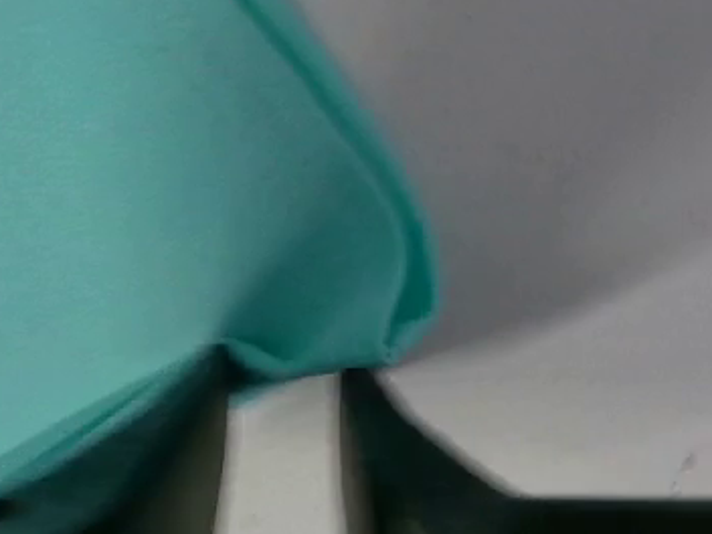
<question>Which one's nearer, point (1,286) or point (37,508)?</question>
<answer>Point (37,508)</answer>
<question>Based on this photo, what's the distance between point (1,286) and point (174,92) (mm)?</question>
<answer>51 mm</answer>
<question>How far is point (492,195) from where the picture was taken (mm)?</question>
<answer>130 mm</answer>
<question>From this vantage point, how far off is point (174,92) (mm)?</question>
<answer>120 mm</answer>
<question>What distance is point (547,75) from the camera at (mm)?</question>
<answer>119 mm</answer>
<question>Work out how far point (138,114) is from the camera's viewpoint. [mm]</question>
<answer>122 mm</answer>
